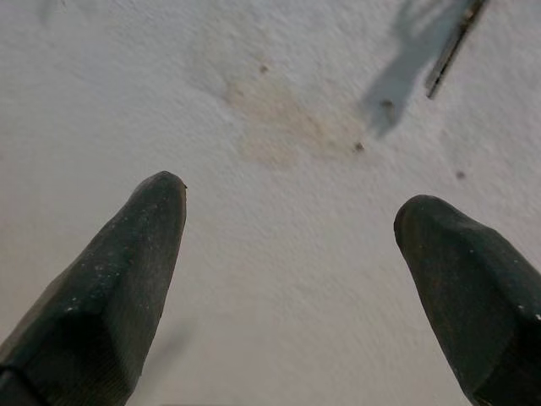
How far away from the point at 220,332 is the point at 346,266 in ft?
0.448

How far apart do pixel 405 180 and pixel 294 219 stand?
7.0 centimetres

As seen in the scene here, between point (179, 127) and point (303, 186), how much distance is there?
0.088 m

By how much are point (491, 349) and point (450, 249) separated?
20 millimetres

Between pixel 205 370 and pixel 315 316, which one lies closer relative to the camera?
pixel 315 316

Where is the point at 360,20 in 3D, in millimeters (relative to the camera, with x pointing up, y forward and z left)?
(81, 159, -39)

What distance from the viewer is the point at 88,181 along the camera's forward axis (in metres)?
0.272

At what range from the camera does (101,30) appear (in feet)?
0.688

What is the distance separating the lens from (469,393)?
0.229 feet

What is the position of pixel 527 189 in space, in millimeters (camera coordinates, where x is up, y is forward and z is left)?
(3, 163, -119)

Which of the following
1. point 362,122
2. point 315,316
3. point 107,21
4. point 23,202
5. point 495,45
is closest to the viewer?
point 495,45

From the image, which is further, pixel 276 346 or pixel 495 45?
pixel 276 346

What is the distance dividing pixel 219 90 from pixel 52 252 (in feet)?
0.853

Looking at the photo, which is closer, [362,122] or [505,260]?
[505,260]

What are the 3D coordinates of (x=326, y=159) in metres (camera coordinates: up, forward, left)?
(0.021, 0.193, -0.029)

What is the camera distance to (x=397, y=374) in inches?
9.37

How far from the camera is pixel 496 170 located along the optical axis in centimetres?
16.4

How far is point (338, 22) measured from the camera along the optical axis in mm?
162

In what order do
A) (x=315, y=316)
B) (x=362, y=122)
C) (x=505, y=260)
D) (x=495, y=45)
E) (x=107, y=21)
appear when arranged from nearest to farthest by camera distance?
(x=505, y=260) < (x=495, y=45) < (x=362, y=122) < (x=107, y=21) < (x=315, y=316)

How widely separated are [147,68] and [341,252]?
0.164m

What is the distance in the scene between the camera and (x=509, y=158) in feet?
0.526

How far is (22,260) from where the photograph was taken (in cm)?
36.6

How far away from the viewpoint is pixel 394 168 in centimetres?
18.2
